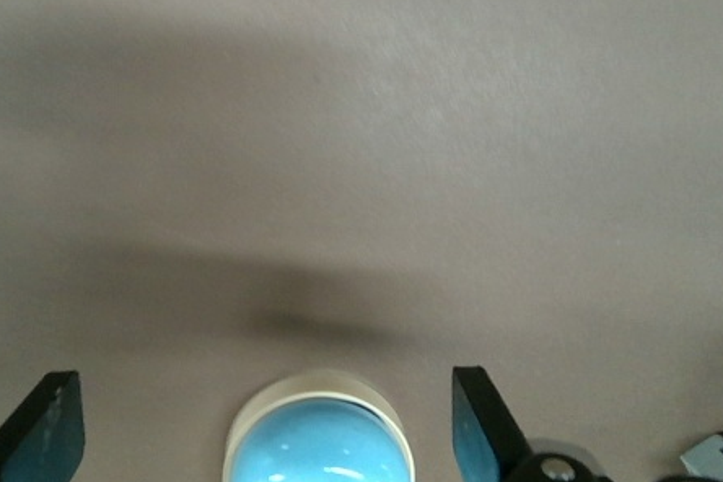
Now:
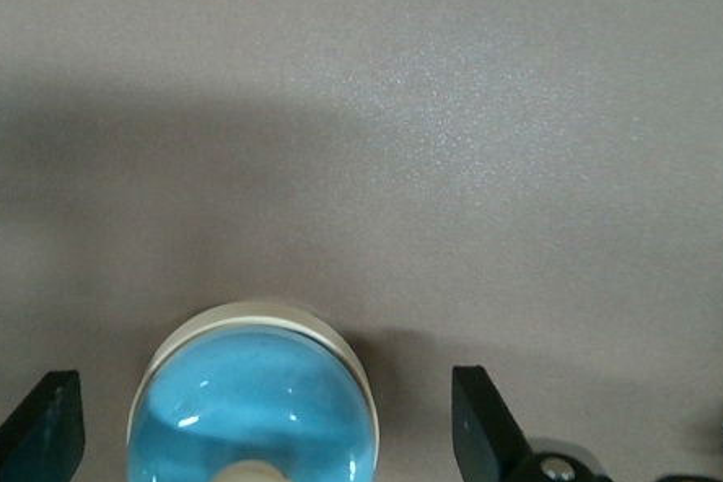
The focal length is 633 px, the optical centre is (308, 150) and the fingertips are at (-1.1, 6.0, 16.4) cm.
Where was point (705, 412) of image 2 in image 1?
[666, 448]
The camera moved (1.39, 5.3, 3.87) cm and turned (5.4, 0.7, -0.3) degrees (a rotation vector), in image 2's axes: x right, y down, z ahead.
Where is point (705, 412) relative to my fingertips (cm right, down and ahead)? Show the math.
In image 1: (666, 448)
Lens distortion: small
Corrected for the turn = (666, 448) rotated by (-5.4, -0.7, 0.3) degrees = (672, 524)
Shift in y = 524 - 412 = 112 px
Pixels from centre = 524 - 150 = 374 px
Depth = (focal length · move down - pixels from centre · move ahead) / shift = (633 · 5.3 - 374 · 3.87) / 112 = (3354.9 - 1447.38) / 112 = 1907.52 / 112 = 17.0 cm
Right of the camera ≈ 10.8 cm
Down from the camera ≈ 7.1 cm
From the fingertips = (right, down, depth) - fingertips = (10.8, 7.1, 17.0) - (-1.1, 6.0, 16.4) = (11.9, 1.1, 0.6) cm
Would the fingertips close on that exact spot? no
